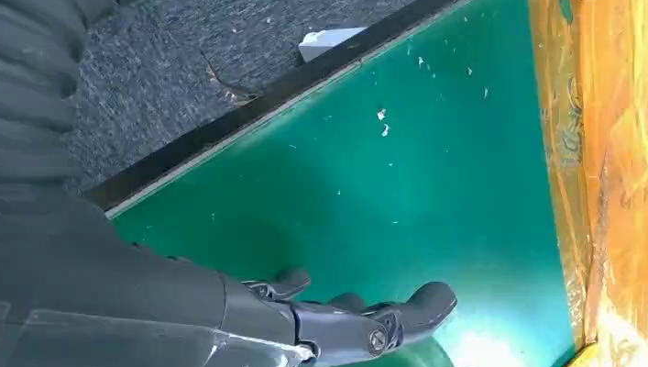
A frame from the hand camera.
> Would the surface at (429, 42) be more than 0.08 m from the camera in this shot?
a. No b. Yes
b. Yes
> how much behind the surface at (401, 124) is the surface at (580, 345)
a. 0.099 m b. 0.166 m c. 0.059 m
b. 0.166 m
> Compare the surface at (595, 49) with the surface at (145, 31): which one is closer to the camera?
a. the surface at (145, 31) b. the surface at (595, 49)
b. the surface at (595, 49)
> Is distance camera to the surface at (575, 100) smaller than 0.1 m?
a. No b. Yes
a. No
> Depth reading at the surface at (577, 144)?
a. 0.252 m b. 0.158 m c. 0.400 m d. 0.635 m
a. 0.252 m
